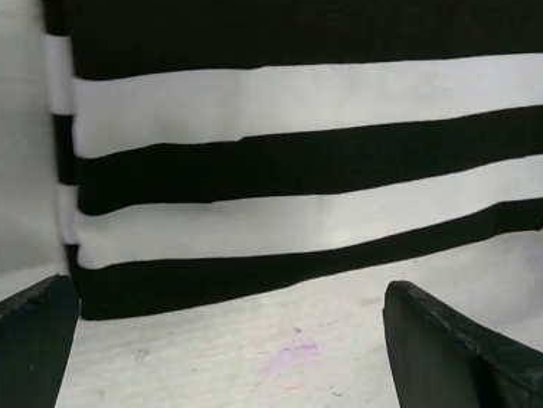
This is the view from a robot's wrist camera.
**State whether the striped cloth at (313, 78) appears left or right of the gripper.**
right

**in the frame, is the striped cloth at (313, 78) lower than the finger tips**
no

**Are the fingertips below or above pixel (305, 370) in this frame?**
above

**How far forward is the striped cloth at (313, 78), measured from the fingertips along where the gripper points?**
around 6.3 cm

